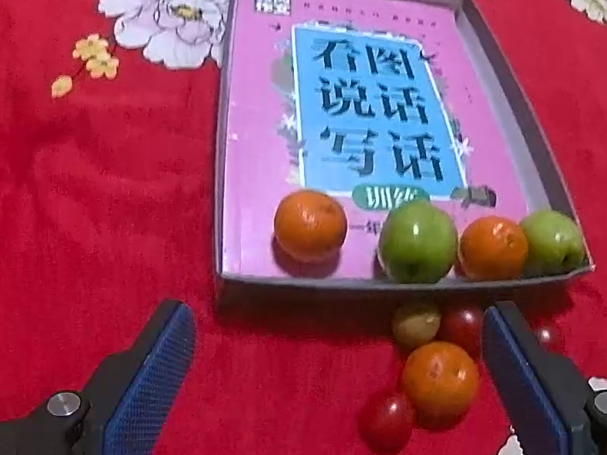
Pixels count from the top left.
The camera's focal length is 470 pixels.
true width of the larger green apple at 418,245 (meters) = 0.043
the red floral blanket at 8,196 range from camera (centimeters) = 23.7
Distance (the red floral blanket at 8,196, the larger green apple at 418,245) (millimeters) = 244
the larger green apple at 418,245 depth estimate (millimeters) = 242
